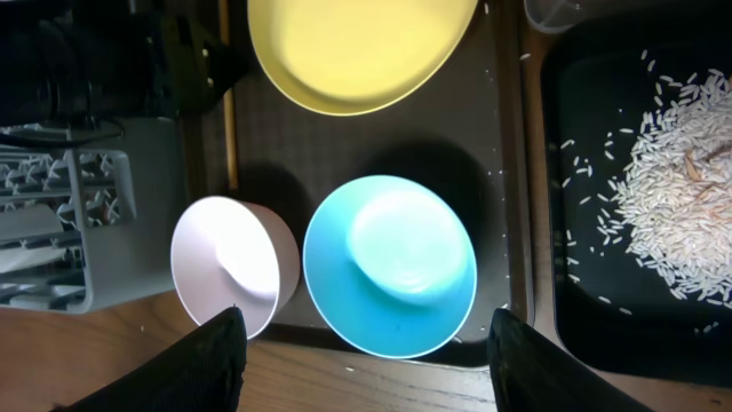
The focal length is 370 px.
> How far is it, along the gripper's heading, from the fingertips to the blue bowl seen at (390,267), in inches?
About 6.4 inches
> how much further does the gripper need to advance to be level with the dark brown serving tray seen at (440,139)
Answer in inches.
About 7.4 inches
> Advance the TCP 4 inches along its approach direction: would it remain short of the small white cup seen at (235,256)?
Yes
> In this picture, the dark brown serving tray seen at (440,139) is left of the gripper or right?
Right
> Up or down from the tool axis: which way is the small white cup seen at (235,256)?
Down
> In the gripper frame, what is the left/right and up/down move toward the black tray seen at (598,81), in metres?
Right 0.141 metres and up 0.046 metres
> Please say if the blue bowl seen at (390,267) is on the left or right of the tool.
Right
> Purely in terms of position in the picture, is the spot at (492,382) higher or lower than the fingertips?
Lower
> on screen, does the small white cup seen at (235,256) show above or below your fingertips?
Above
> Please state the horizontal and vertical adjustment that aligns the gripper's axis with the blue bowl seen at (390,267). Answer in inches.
Right 0.8 inches and down 3.5 inches
